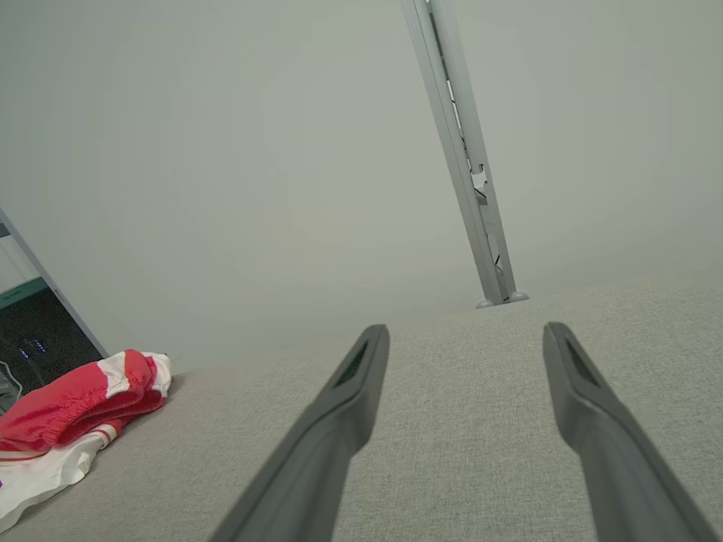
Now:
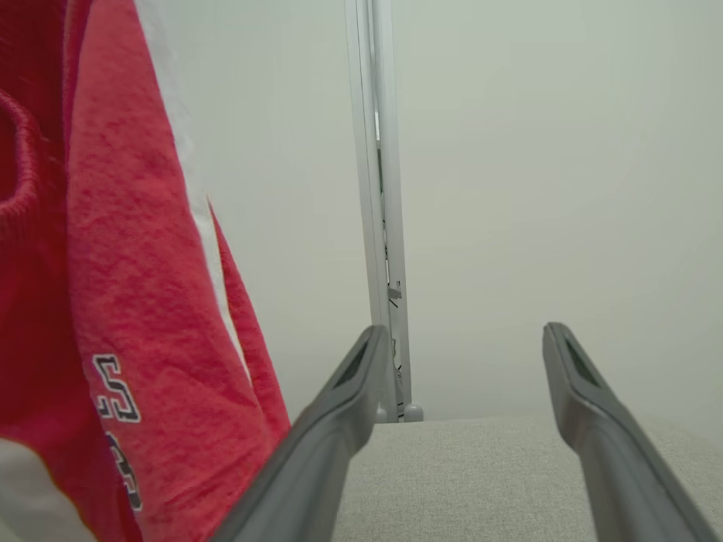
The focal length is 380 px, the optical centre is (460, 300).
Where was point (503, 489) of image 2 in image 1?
[643, 339]
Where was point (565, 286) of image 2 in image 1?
[675, 128]
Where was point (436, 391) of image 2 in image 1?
[540, 276]
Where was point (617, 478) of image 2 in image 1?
on the gripper
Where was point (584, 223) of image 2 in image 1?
[692, 40]
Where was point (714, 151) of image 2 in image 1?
out of view
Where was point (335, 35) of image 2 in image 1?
out of view
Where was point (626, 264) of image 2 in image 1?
out of view
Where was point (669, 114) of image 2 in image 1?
out of view
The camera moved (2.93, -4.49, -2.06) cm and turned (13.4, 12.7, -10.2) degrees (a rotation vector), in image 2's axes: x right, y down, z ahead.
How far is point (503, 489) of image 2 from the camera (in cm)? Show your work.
Same point in image 1: (643, 339)
Lens distortion: small
Without the rotation = (643, 339) rotated by (-13.4, -12.7, 10.2) degrees = (538, 451)
Shift in y = 451 - 489 = -38 px
Pixels from centre = 451 - 300 = 151 px
Depth = (focal length × move down - pixels from centre × move ahead) / shift = (380 × (-4.49) - 151 × (-2.06)) / (-38) = (-1706.2 - (-311.06)) / (-38) = -1395.14 / (-38) = 36.7 cm
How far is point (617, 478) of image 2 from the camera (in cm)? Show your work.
Same point in image 1: it moves with the camera, so can't triangulate
Estimated depth ≈ 6.5 cm
